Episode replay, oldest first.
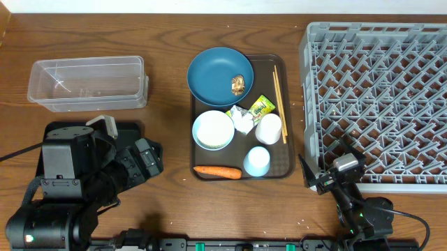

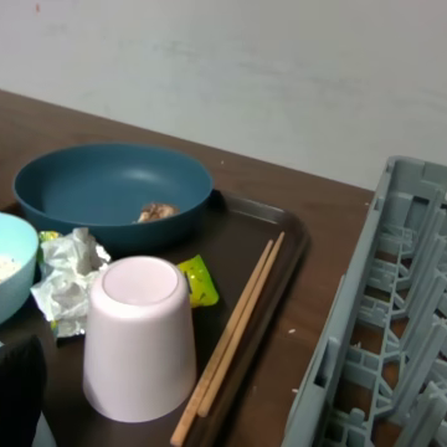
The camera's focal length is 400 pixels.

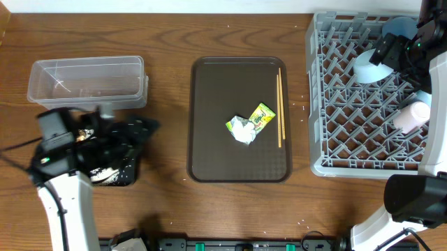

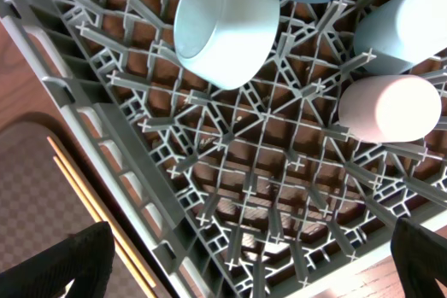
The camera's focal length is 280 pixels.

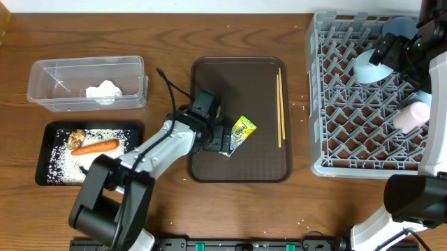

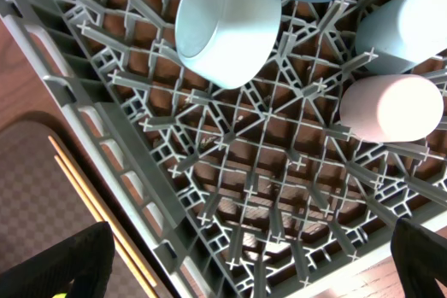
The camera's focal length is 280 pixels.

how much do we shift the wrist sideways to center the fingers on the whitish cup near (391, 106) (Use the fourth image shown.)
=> The lateral shift required before the jaws line up with the whitish cup near (391, 106) is 120mm right.
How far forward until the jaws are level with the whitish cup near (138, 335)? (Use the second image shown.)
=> The remaining forward travel before the fingers are even with the whitish cup near (138, 335) is 102mm.
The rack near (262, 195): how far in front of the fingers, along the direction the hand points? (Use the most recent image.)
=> Looking down the gripper's axis, the fingertips are behind the rack near (262, 195) by 224mm.
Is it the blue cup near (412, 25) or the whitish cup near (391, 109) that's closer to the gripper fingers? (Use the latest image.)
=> The hand is nearer to either the blue cup near (412, 25) or the whitish cup near (391, 109), and that one is the whitish cup.
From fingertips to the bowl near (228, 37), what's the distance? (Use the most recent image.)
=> The gap from the gripper tips to the bowl near (228, 37) is around 183mm.
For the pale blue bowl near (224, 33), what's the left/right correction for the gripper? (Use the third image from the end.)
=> The horizontal offset in the image from the tool tip to the pale blue bowl near (224, 33) is 23mm left.
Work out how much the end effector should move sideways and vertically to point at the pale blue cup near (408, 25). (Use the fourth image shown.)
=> Getting the TCP in line with the pale blue cup near (408, 25) takes 132mm right and 66mm up.
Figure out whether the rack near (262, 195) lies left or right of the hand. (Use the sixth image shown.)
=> The lateral correction needed for the rack near (262, 195) is to the right.
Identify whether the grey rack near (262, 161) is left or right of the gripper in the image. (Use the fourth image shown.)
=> To bring the tool in line with the grey rack near (262, 161), nudge it right.
